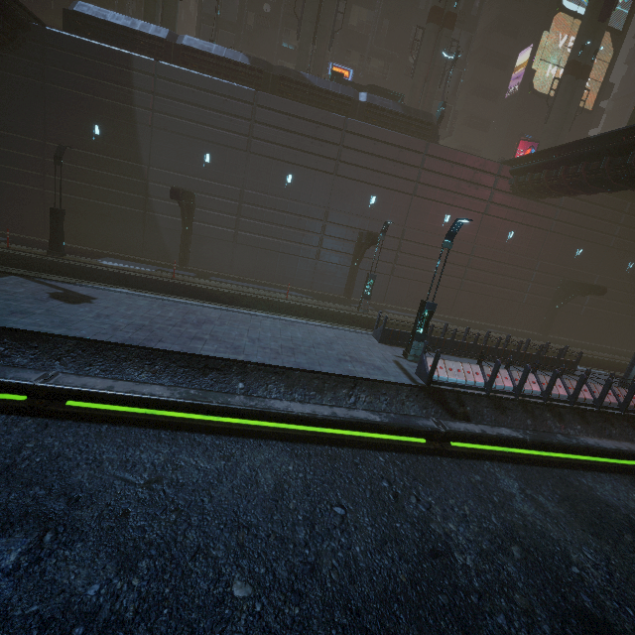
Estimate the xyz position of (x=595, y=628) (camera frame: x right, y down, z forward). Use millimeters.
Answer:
(4551, 5086, 5191)

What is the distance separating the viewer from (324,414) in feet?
27.3

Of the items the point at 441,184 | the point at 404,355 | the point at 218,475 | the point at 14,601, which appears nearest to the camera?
the point at 14,601

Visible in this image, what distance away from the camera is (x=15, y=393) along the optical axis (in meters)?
7.18

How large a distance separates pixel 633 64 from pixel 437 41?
55.3 m

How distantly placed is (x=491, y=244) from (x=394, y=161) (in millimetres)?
10330

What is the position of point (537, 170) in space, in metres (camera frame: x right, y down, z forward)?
(14.83, -9.94, 21.42)

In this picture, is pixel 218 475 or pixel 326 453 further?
pixel 326 453

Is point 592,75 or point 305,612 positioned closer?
point 305,612

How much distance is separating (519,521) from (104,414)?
973cm

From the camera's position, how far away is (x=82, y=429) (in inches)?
275

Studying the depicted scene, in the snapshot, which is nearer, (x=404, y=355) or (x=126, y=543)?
(x=126, y=543)

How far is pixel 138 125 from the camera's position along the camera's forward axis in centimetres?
1994

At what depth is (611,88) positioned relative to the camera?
3600cm

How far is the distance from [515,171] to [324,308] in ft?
57.9

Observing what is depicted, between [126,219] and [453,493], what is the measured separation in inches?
927

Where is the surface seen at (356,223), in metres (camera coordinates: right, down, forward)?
(2.87, -6.86, 23.22)

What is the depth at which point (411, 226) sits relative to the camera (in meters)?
24.0

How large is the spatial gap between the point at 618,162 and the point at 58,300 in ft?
85.4

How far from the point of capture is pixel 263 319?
13992 mm

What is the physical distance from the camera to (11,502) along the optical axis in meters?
5.12

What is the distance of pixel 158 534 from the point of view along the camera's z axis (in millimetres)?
5137

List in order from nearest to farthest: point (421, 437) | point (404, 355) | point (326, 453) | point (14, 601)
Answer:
point (14, 601), point (326, 453), point (421, 437), point (404, 355)
